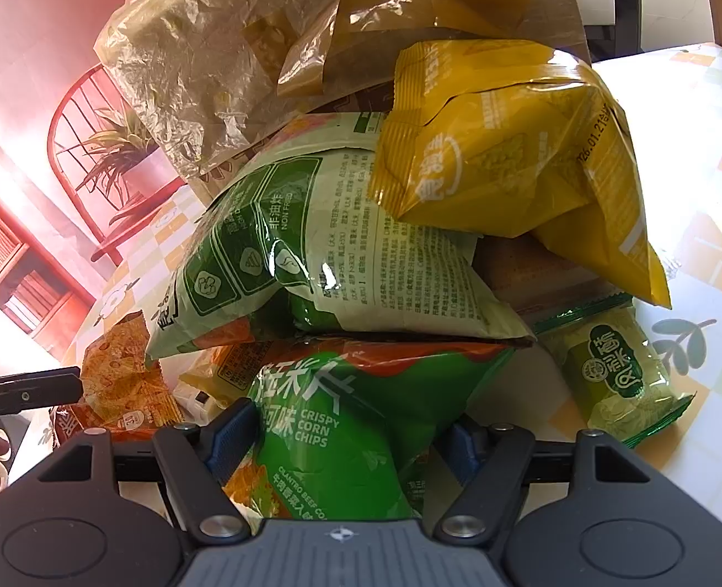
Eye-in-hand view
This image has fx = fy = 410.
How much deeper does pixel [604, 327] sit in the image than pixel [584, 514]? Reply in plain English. Compared with pixel [584, 514], pixel [604, 327] is farther from the lens by 10.4 centimetres.
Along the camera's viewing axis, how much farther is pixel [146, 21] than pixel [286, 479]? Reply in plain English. The additional distance from the camera to pixel [146, 21], beyond pixel [286, 479], is 9.4 centimetres.
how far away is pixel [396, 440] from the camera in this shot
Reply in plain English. The camera's distance to pixel [396, 440] comes out to 10.8 centimetres.
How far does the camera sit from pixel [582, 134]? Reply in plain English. The estimated depth of pixel [582, 134] from the camera is 9.6 centimetres.
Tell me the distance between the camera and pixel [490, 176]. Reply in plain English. As far as I can tell, pixel [490, 176] is 9.9 centimetres from the camera.
